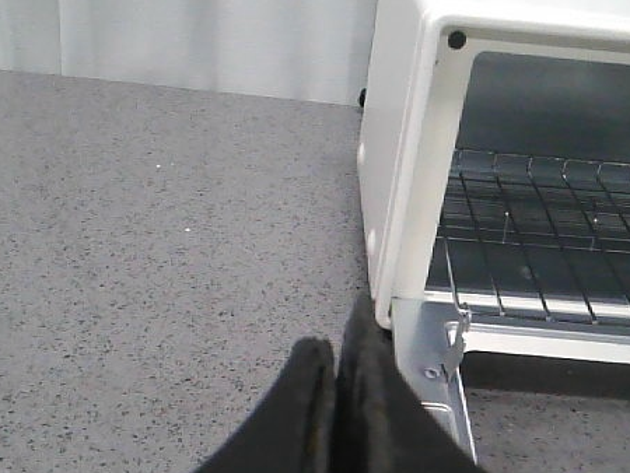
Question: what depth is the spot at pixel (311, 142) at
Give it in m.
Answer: Its depth is about 0.647 meters.

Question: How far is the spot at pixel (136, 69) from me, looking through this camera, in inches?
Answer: About 28.4 inches from the camera.

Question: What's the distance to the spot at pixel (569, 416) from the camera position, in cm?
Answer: About 37.3 centimeters from the camera.

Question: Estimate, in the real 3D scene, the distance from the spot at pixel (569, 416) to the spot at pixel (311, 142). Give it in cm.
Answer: approx 36.2 centimeters

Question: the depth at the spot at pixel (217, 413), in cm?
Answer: It's 35.6 centimeters away.

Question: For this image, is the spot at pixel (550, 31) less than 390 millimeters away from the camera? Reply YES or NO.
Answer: YES

